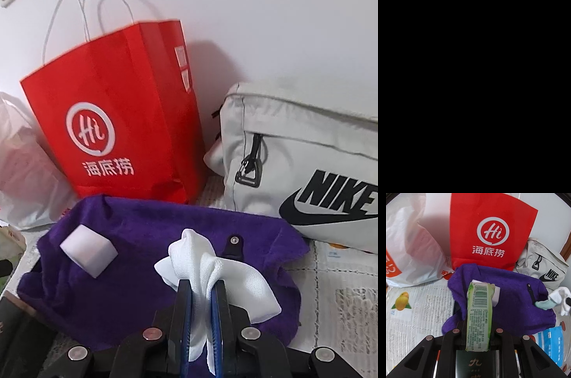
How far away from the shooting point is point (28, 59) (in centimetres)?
37.5

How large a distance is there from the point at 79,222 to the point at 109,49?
10.65 inches

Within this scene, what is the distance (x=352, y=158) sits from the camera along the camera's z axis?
0.216 meters

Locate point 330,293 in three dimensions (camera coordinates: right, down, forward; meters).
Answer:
(0.158, 0.112, 0.216)

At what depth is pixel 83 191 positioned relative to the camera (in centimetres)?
41.2

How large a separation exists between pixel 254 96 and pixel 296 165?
0.095m

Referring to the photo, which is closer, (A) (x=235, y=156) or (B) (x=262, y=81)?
(B) (x=262, y=81)

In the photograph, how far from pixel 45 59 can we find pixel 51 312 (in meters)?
0.457

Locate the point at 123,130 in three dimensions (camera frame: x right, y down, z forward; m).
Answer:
(-0.084, -0.077, 0.295)

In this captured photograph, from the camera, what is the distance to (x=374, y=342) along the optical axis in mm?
154

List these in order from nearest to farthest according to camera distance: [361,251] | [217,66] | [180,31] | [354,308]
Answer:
[354,308] → [361,251] → [180,31] → [217,66]

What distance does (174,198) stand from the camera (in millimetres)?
349

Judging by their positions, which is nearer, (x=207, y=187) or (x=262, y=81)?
(x=262, y=81)

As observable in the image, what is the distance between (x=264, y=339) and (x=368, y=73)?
0.419 metres

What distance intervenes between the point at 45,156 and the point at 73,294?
0.277 m

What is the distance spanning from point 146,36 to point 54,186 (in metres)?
0.317

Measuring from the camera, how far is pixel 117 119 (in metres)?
0.287

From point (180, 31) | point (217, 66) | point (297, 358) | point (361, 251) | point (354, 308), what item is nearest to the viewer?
point (297, 358)

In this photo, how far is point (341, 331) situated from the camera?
17.8 cm

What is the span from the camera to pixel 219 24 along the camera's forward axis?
0.302 m

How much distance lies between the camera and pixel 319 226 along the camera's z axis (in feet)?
0.826

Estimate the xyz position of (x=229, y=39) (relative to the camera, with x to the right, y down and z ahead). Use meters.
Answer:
(0.057, -0.233, 0.313)

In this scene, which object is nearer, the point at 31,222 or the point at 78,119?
the point at 78,119
